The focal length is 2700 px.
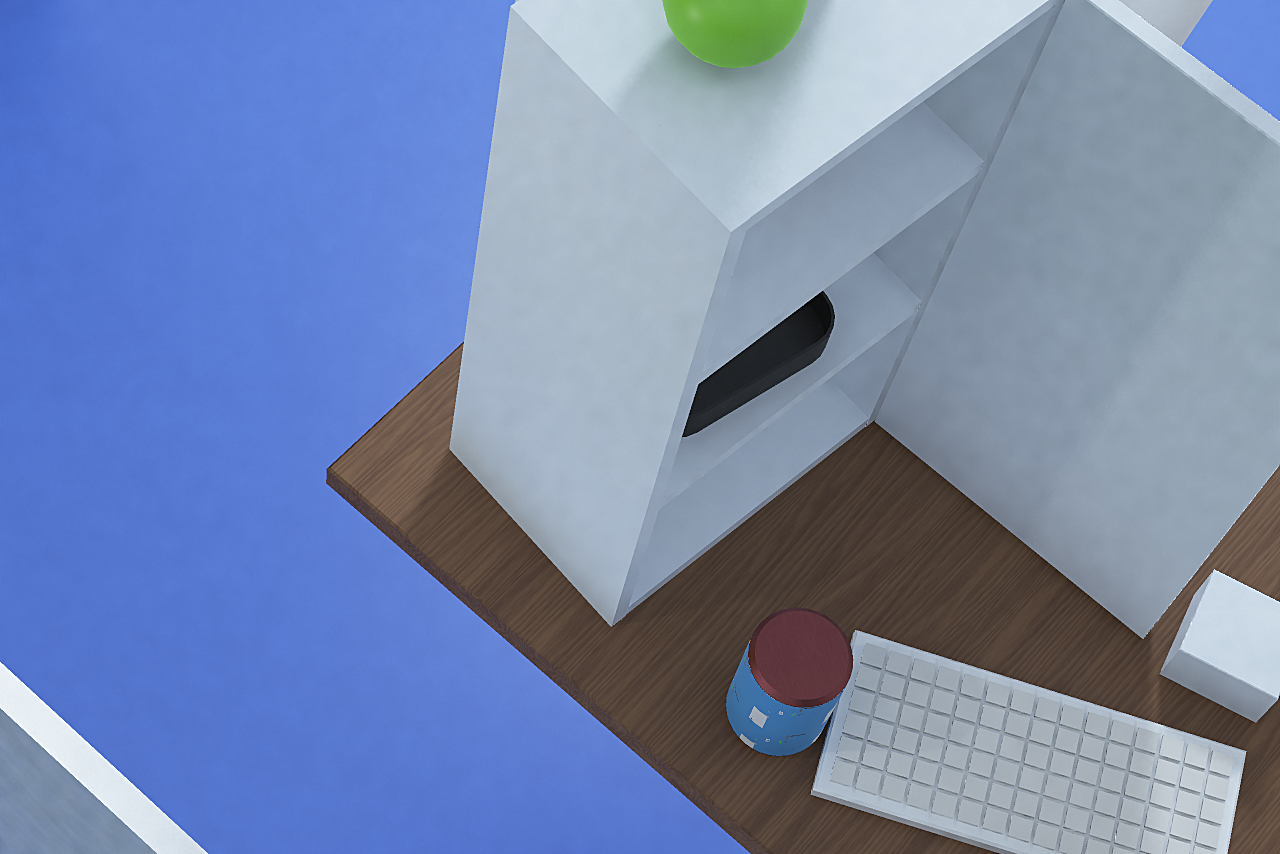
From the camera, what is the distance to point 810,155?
1499 millimetres

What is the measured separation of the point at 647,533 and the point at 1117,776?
403mm

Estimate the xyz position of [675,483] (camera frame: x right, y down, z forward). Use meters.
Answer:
(0.024, 0.038, 1.816)

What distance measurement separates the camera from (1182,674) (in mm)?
2004

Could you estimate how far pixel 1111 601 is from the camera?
6.635 ft

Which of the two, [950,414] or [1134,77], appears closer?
[1134,77]

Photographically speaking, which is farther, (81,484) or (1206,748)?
(81,484)

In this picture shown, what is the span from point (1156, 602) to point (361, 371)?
4.355 ft

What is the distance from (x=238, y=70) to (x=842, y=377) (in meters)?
1.402

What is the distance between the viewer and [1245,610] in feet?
6.549

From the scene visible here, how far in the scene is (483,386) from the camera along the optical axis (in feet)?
6.228

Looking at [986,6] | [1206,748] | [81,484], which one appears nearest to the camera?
[986,6]

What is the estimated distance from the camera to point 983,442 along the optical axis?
199.2 cm

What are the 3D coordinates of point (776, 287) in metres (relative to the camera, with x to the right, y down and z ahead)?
(0.085, -0.087, 1.676)

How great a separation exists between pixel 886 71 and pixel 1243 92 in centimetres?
200.1

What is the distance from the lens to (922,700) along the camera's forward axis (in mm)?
1969

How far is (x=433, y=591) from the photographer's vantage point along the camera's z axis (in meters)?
2.984
